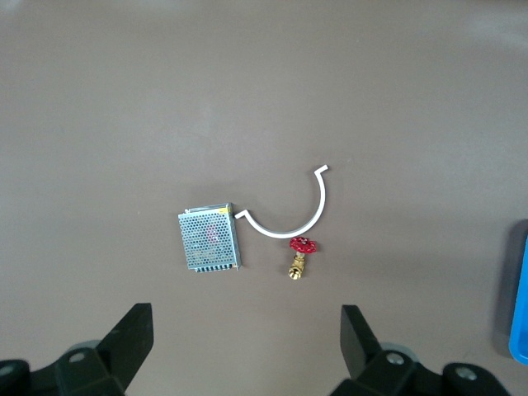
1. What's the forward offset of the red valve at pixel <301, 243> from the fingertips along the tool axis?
Around 16.9 inches forward.
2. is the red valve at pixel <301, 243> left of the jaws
No.
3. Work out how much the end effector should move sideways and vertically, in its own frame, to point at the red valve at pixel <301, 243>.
Shift 2.9 inches right and 2.1 inches down.
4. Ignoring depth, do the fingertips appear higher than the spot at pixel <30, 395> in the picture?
Yes.
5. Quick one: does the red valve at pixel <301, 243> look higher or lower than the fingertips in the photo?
In the photo, the red valve at pixel <301, 243> appears higher than the fingertips.
